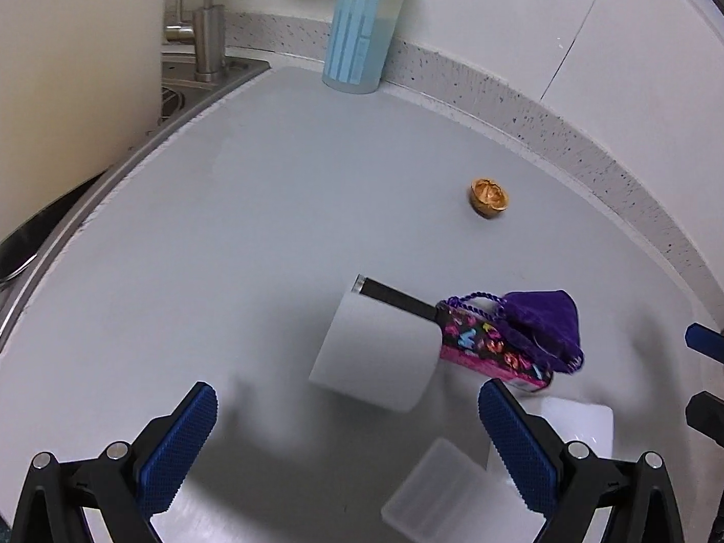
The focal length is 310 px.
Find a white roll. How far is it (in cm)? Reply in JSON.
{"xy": [377, 356], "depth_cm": 12.0}
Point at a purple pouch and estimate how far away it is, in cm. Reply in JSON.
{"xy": [537, 321], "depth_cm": 13.9}
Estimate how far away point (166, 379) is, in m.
0.14
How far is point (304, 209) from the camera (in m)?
0.20
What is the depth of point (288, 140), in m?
0.23
